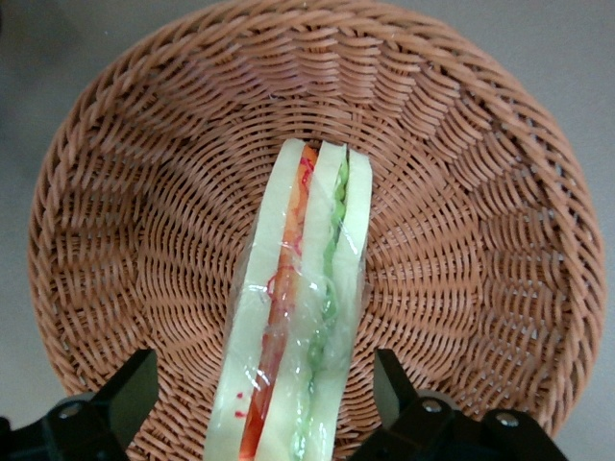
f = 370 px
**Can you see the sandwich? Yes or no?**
yes

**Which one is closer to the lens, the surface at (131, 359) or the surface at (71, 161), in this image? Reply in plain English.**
The surface at (131, 359) and the surface at (71, 161) differ in depth, and the closer of them is the surface at (131, 359).

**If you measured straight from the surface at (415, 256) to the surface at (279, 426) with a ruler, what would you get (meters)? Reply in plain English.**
As the crow flies, the surface at (415, 256) to the surface at (279, 426) is 0.126 m.

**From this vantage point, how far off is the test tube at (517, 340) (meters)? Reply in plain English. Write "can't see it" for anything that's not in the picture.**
can't see it

